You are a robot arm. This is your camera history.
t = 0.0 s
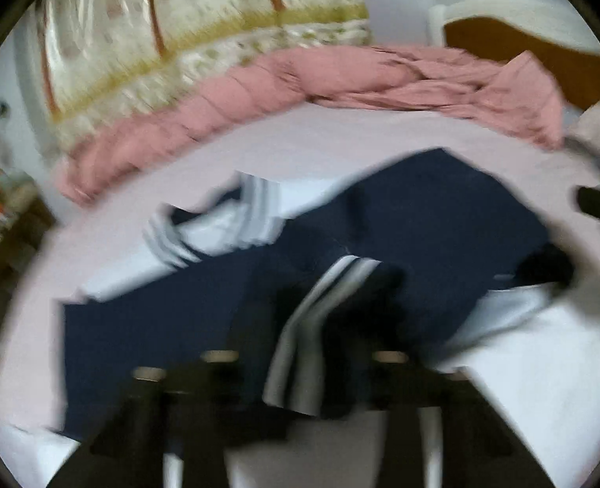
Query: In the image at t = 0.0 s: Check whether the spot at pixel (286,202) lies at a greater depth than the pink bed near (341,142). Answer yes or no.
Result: no
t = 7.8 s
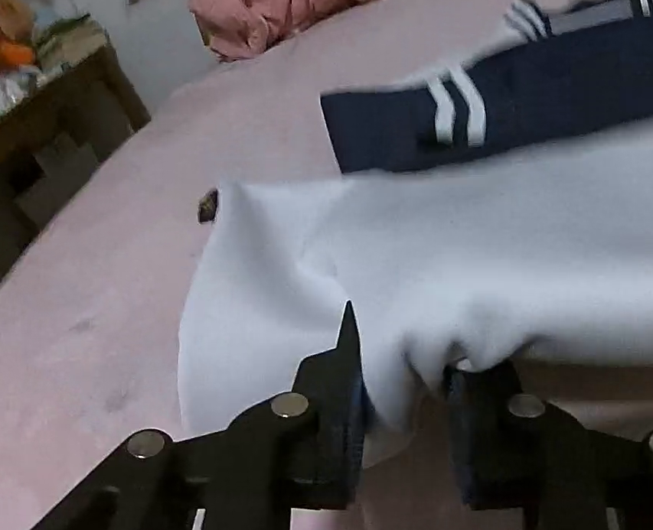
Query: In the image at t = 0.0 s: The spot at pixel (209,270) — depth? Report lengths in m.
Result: 0.214 m
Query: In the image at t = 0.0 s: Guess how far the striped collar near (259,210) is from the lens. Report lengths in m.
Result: 0.278 m
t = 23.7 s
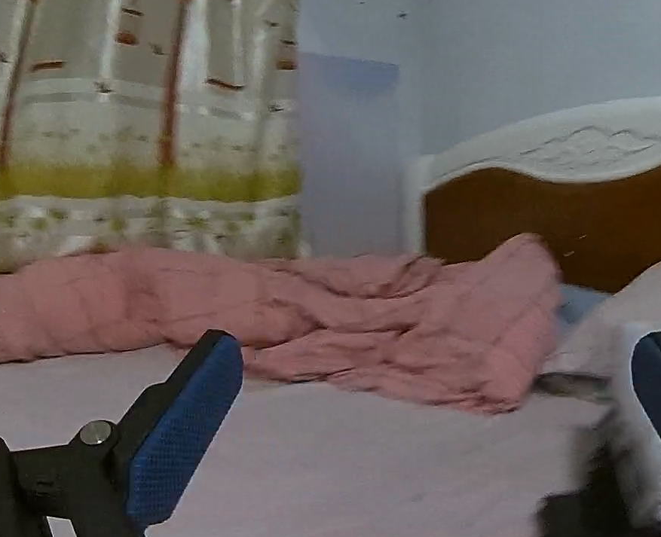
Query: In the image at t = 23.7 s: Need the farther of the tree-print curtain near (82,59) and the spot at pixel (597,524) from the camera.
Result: the tree-print curtain near (82,59)
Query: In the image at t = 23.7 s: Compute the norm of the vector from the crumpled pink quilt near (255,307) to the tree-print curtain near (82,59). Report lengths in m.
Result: 0.772 m
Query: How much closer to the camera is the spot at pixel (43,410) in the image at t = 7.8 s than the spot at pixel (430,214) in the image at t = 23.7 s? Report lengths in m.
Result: 1.243 m
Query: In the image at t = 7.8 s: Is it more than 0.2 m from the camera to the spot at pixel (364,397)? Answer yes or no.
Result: no
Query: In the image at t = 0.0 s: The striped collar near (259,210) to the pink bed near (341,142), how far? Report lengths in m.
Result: 0.216 m
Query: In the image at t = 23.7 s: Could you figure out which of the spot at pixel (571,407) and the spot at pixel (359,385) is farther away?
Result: the spot at pixel (359,385)
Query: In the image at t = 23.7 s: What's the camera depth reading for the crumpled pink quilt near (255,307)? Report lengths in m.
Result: 0.897 m
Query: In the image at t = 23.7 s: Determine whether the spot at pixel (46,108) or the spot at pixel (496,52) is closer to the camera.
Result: the spot at pixel (46,108)
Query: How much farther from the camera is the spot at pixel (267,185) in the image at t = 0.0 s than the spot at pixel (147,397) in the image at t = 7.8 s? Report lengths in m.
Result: 0.069 m
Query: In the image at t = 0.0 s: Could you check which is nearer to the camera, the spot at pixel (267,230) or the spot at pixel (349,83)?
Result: the spot at pixel (267,230)
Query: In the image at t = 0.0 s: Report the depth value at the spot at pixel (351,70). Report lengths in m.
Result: 0.535 m
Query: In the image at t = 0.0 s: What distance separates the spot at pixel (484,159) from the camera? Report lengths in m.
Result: 0.282 m
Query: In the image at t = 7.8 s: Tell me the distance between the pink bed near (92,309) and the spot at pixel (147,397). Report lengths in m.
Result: 0.140 m
